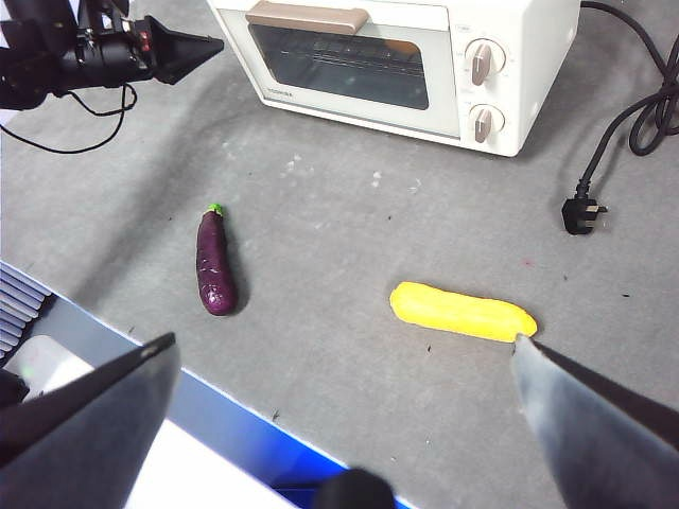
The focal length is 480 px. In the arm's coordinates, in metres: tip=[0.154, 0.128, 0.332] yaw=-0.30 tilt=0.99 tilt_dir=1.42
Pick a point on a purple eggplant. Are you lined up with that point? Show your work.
Purple eggplant: pixel (218, 291)
Spot straight below the gripper: (426, 505)
Gap right in the picture ≈ -0.203 m
Gap up in the picture ≈ 0.204 m
Picture right, in the arm's axes = (cos(yaw), sin(yaw)) = (cos(-0.30), sin(-0.30)) = (0.955, -0.296)
Picture up, in the arm's axes = (-sin(yaw), cos(yaw)) = (0.296, 0.955)
Move = gap right · picture right + gap up · picture up = -0.203 · (0.955, -0.296) + 0.204 · (0.296, 0.955) = (-0.133, 0.255) m
New position = tip + move = (0.154, 0.128) + (-0.133, 0.255) = (0.021, 0.383) m
Distance to move = √((-0.133)² + 0.255²) = 0.288 m
Lined up (within 0.02 m)? 0.288 ≥ 0.02, so no
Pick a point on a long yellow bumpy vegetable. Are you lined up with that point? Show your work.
Long yellow bumpy vegetable: pixel (420, 304)
Spot straight below the gripper: (426, 505)
Gap right in the picture ≈ 0.011 m
Gap up in the picture ≈ 0.160 m
Picture right, in the arm's axes = (cos(yaw), sin(yaw)) = (cos(-0.30), sin(-0.30)) = (0.955, -0.296)
Picture up, in the arm's axes = (-sin(yaw), cos(yaw)) = (0.296, 0.955)
Move = gap right · picture right + gap up · picture up = 0.011 · (0.955, -0.296) + 0.160 · (0.296, 0.955) = (0.058, 0.150) m
New position = tip + move = (0.154, 0.128) + (0.058, 0.150) = (0.212, 0.278) m
Distance to move = √(0.058² + 0.150²) = 0.161 m
Lined up (within 0.02 m)? 0.161 ≥ 0.02, so no
